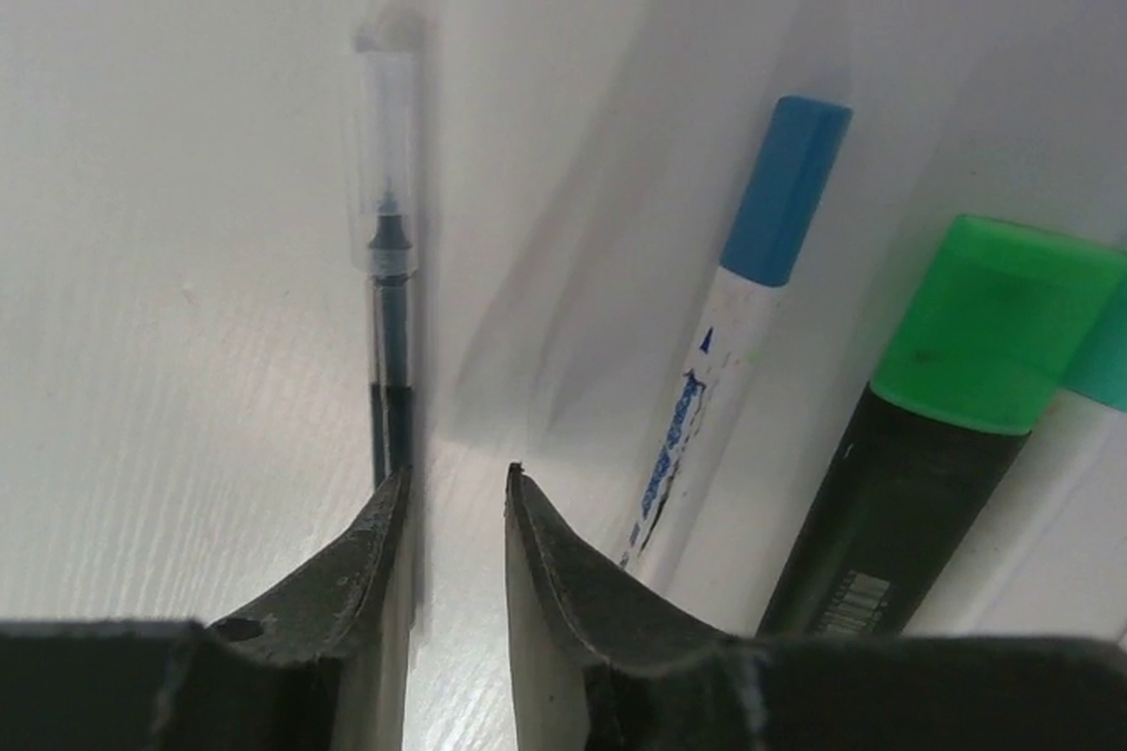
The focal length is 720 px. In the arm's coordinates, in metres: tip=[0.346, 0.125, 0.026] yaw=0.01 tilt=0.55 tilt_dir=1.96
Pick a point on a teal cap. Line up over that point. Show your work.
Teal cap: pixel (1126, 352)
Spot straight below the gripper: (476, 452)
Gap right in the image ≈ 0.112 m
Gap up in the image ≈ 0.035 m
Image right, in the arm's axes = (cos(yaw), sin(yaw)) = (cos(0.01), sin(0.01)) = (1.000, 0.010)
Image up, in the arm's axes = (-sin(yaw), cos(yaw)) = (-0.010, 1.000)
Move = gap right × image right + gap up × image up = 0.112 × (1.000, 0.010) + 0.035 × (-0.010, 1.000) = (0.112, 0.036) m
Target = tip + move = (0.346, 0.125) + (0.112, 0.036) = (0.458, 0.161) m
Distance to move = √(0.112² + 0.036²) = 0.118 m
Already lined up (within 0.02 m)? 0.118 ≥ 0.02, so no
